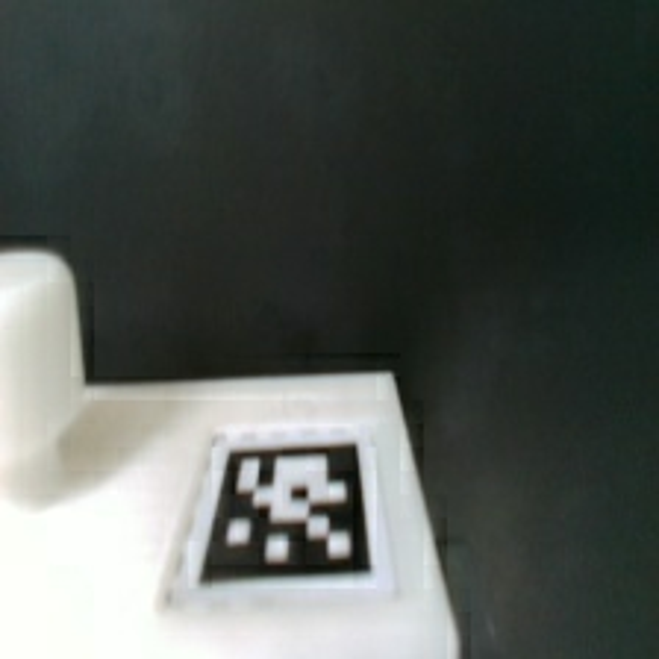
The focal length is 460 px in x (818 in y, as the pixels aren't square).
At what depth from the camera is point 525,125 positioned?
9.4 centimetres

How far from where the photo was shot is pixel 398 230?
0.317 ft

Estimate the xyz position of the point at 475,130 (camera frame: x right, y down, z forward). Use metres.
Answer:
(0.029, -0.022, 0.094)

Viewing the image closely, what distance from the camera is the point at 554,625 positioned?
0.111m

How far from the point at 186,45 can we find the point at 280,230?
2.7 centimetres

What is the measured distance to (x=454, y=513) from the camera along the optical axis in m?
0.106

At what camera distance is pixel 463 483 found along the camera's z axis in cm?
10.5

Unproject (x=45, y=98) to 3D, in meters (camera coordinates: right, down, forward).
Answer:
(-0.056, -0.025, 0.091)

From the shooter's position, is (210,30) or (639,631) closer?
(210,30)

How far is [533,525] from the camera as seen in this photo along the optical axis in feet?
0.350

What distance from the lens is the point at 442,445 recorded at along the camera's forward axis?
103mm

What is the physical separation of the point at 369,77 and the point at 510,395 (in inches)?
1.94

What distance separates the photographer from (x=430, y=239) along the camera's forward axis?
0.097m

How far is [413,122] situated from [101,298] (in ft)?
0.221

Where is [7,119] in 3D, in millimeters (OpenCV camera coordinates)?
(-64, -23, 91)

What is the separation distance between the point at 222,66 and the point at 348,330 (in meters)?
0.039

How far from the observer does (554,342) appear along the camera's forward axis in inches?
3.97

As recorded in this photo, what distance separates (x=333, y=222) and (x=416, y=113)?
0.067ft

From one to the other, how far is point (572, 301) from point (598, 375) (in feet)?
0.038

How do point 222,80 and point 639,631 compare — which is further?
point 639,631
